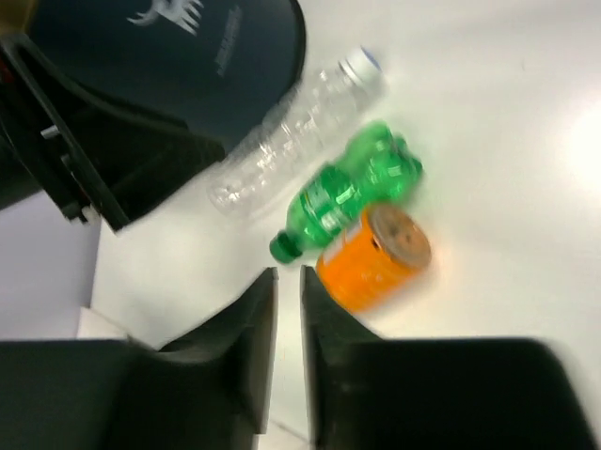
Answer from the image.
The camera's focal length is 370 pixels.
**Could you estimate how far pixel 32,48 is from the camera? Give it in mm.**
168 mm

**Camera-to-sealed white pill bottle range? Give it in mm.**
The camera can't see the sealed white pill bottle from here.

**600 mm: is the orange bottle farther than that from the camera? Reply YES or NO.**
NO

